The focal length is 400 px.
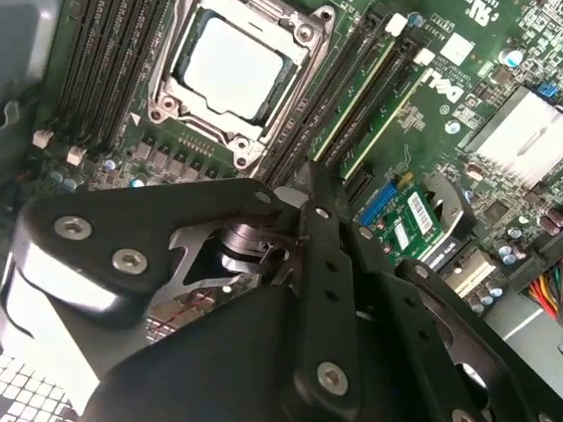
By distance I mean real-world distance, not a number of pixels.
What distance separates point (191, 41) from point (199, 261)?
0.460ft

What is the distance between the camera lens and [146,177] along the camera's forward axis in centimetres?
25.0

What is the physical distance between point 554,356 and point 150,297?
252 mm

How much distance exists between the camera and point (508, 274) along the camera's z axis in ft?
0.849

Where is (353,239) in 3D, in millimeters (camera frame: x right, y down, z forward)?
(23, 9, 127)

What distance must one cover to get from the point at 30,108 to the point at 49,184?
0.171 ft

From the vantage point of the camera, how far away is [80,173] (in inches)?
9.98

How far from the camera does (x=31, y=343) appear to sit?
3.12 inches

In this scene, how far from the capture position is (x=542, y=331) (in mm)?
242

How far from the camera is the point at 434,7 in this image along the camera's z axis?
0.191m

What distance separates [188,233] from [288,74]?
0.456ft

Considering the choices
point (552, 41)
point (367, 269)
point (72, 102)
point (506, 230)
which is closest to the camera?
point (367, 269)

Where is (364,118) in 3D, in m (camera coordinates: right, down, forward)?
(0.046, -0.051, 0.219)

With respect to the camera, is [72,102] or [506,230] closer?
[72,102]

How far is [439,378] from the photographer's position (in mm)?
75

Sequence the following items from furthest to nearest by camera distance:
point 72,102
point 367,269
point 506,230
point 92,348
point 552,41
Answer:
point 506,230, point 72,102, point 552,41, point 367,269, point 92,348

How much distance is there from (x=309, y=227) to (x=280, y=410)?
0.184ft

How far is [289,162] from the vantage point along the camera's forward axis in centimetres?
23.7

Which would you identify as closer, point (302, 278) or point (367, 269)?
point (302, 278)

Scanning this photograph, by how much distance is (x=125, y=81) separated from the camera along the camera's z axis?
8.58 inches

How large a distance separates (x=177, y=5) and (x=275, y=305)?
0.173 metres

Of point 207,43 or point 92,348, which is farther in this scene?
point 207,43

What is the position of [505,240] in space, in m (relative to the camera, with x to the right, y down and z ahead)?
(0.148, 0.019, 0.255)
